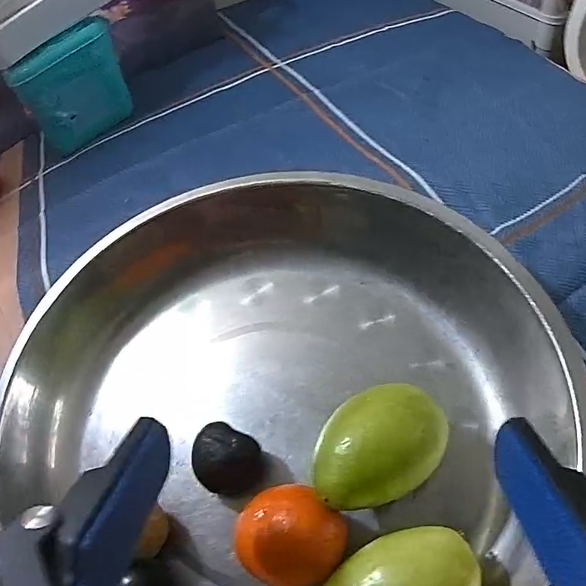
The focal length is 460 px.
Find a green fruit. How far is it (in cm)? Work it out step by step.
Location: (383, 441)
Edge pixels: (316, 490), (436, 404)
Size in the image = √((436 − 316)² + (490 − 404)²) = 148 px
Real size ≈ 4.7 cm
Depth = focal length × real size ÷ size in the image = 460 × 4.7 ÷ 148 = 14.6 cm
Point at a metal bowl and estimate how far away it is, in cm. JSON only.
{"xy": [249, 302], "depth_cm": 20.8}
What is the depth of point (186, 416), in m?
0.183
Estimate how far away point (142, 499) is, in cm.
8.6
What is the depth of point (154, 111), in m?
0.308
